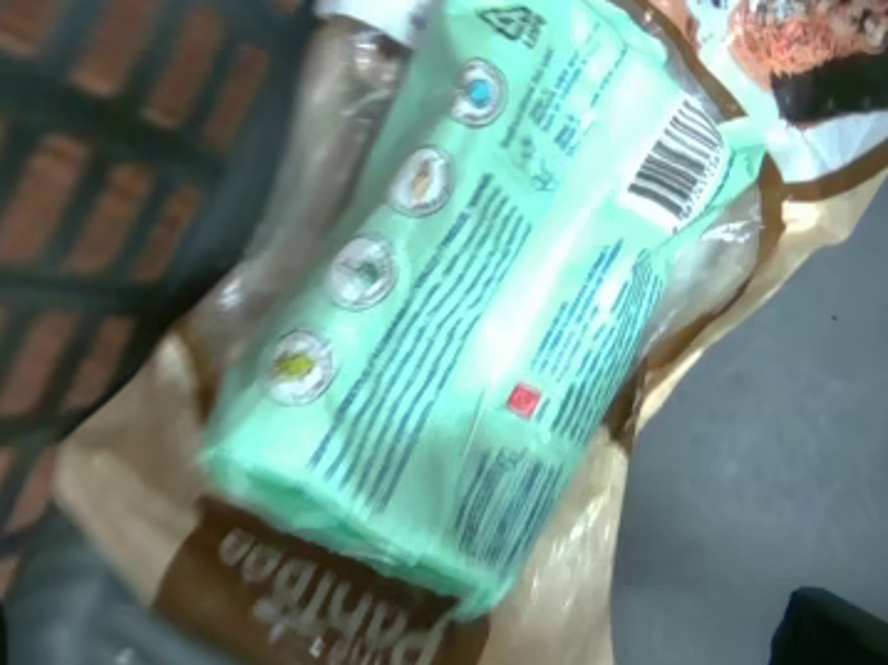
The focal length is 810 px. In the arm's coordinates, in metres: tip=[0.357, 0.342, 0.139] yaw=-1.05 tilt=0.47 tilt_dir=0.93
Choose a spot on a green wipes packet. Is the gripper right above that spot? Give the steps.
Green wipes packet: at (425, 378)
Going straight down, the gripper lands at: (424, 522)
Offset right in the image ≈ 0.000 m
Offset up in the image ≈ 0.026 m
Image right, in the arm's axes = (cos(yaw), sin(yaw)) = (cos(-1.05), sin(-1.05)) = (0.498, -0.867)
Image up, in the arm's axes = (-sin(yaw), cos(yaw)) = (0.867, 0.498)
Move = offset right × image right + offset up × image up = 0.000 × (0.498, -0.867) + 0.026 × (0.867, 0.498) = (0.023, 0.013) m
Goal = tip + move = (0.357, 0.342) + (0.023, 0.013) = (0.380, 0.355) m
Distance to move = √(0.023² + 0.013²) = 0.026 m
Lined up (within 0.02 m)? 0.026 ≥ 0.02, so no
